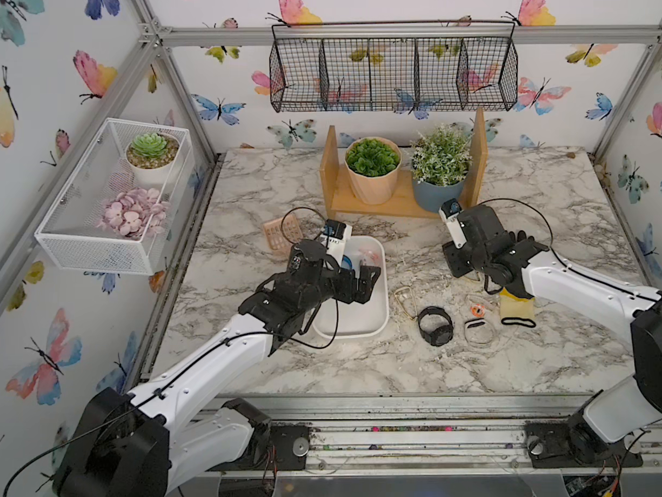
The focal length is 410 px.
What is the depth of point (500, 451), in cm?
75.7
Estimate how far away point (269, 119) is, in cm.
118.8
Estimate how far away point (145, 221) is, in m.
0.632
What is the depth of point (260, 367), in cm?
84.6
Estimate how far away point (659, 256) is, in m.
1.015
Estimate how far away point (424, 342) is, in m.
0.870
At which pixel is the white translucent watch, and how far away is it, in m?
(478, 331), 0.892 m
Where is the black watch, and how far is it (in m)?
(435, 323), 0.906 m
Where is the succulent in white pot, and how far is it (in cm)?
(149, 157), 72.6 cm
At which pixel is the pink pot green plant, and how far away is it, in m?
(373, 163), 0.946 m
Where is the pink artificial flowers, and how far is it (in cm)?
(131, 212), 63.1 cm
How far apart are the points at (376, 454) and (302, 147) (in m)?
0.833
